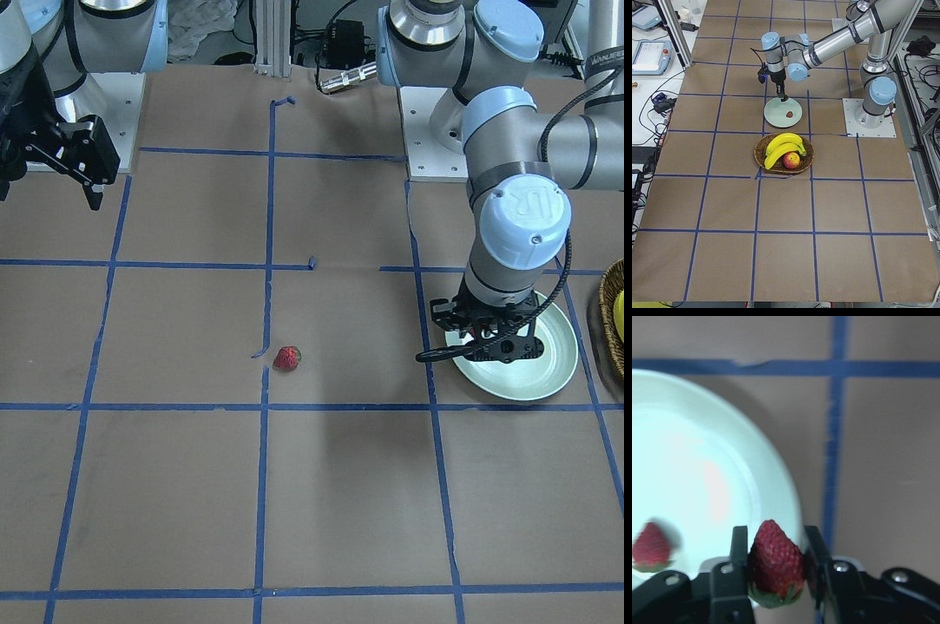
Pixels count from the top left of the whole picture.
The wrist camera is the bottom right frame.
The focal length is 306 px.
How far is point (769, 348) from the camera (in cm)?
19.0
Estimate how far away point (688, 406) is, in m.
0.199
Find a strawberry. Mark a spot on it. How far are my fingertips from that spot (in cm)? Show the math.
Where the fingertips would meet: at (776, 546), depth ≈ 15.9 cm
Strawberry: at (774, 560), depth ≈ 13.5 cm
Ahead = object depth − fingertip depth = 13.5 − 15.9 = -2.4 cm
Right of the fingertips ≈ -0.3 cm
Down from the fingertips ≈ 0.1 cm
Total distance = √(ahead² + right² + down²) = √((-2.4)² + (-0.3)² + 0.1²) = 2.4 cm
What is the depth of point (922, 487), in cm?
21.1
